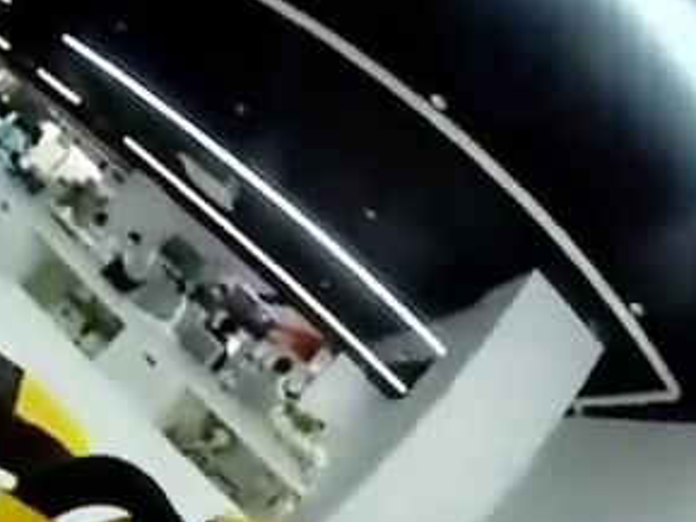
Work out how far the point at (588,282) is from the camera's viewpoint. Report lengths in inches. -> Looks like 112.4 inches.
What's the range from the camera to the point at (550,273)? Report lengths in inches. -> 123.6 inches.
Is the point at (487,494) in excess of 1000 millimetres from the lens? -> Yes
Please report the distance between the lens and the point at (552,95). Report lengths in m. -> That's 2.238 metres.
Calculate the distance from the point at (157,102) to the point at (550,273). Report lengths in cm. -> I get 399.9 centimetres.
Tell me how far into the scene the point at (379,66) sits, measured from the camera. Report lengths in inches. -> That's 107.5 inches.
